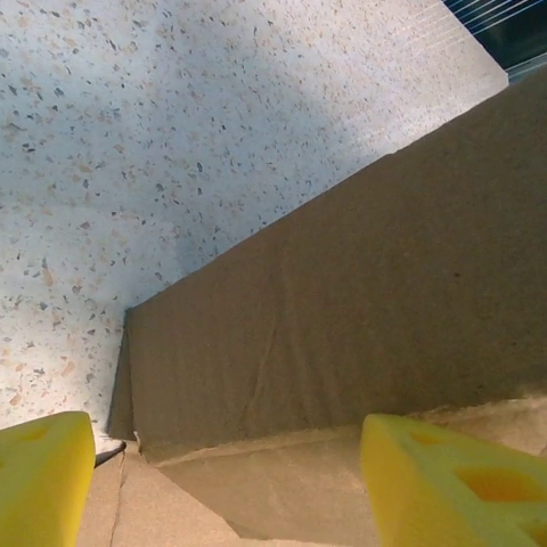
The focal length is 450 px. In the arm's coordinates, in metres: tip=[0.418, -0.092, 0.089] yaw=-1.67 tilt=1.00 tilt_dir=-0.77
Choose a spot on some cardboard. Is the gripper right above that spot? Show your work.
Cardboard: at (422, 290)
Where the gripper would land: (67, 415)
Offset right in the picture ≈ 0.016 m
Offset up in the picture ≈ 0.028 m
Picture right, in the arm's axes = (cos(yaw), sin(yaw)) = (cos(-1.67), sin(-1.67)) = (-0.099, -0.995)
Picture up, in the arm's axes = (-sin(yaw), cos(yaw)) = (0.995, -0.099)
Move = offset right × picture right + offset up × picture up = 0.016 × (-0.099, -0.995) + 0.028 × (0.995, -0.099) = (0.026, -0.019) m
Target = tip + move = (0.418, -0.092) + (0.026, -0.019) = (0.444, -0.111) m
Distance to move = √(0.026² + (-0.019)²) = 0.032 m
Lined up (within 0.02 m)? 0.032 ≥ 0.02, so no
